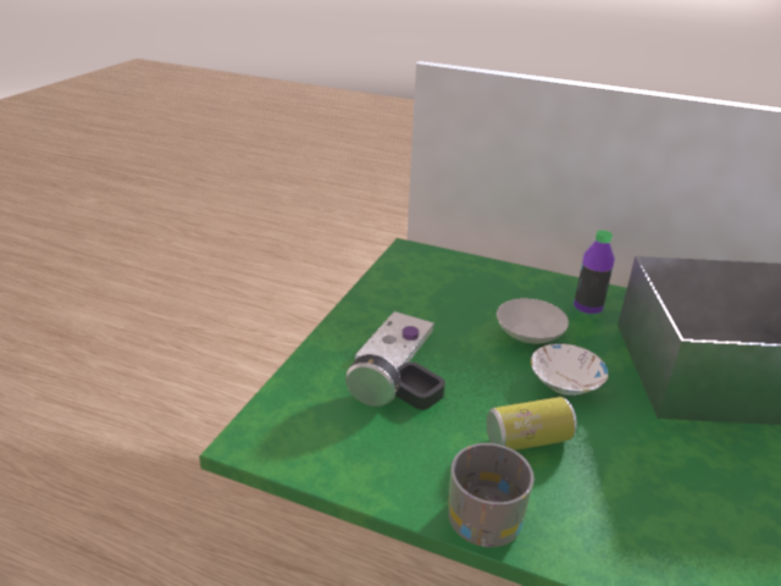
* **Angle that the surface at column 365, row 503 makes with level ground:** 0 deg
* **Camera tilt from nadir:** 58 deg
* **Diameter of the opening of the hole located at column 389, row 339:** 28 millimetres
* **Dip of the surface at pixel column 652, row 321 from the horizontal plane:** 90 deg
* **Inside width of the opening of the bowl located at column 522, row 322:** 130 millimetres
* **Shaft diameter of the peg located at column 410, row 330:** 31 millimetres
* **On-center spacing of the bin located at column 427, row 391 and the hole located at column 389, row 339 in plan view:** 131 millimetres
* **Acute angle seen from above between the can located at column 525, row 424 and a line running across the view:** 15 deg
